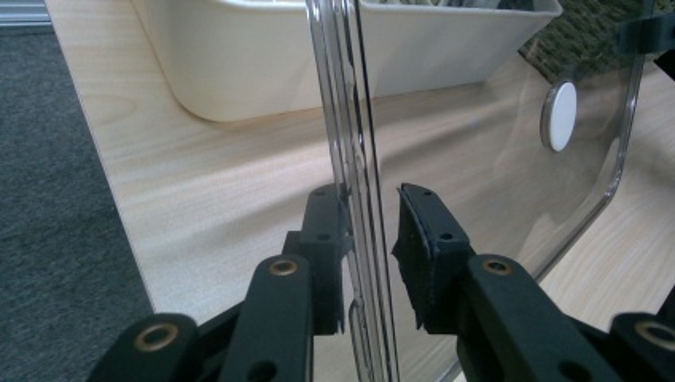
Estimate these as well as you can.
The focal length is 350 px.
Give the range difference of point 54,194 relative to point 263,231. No need to be exact. Use a full sentence.

Along the optical axis, point 54,194 is offset behind point 263,231 by 57 centimeters.

How far is it from point 54,194 over to point 35,172? No need to be exact. Use a full sentence.

From point 54,194 to point 35,172 it is 7 centimeters.

between point 35,172 and point 425,45 which is further from camera
Use a full sentence.

Between point 35,172 and point 425,45, the more distant from the lens is point 35,172.

